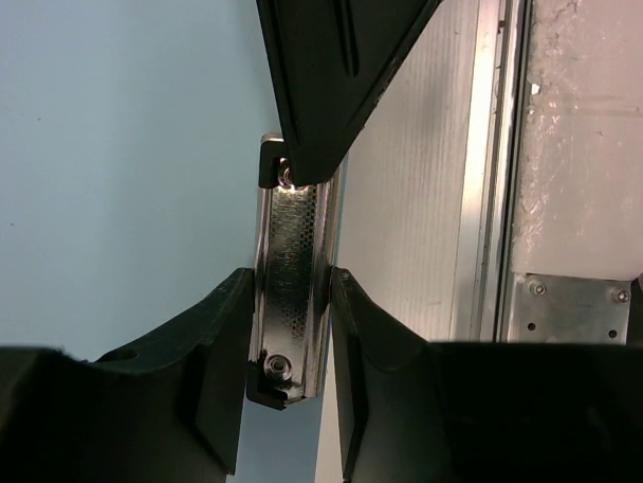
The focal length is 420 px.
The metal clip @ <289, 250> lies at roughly 14 cm from the camera.
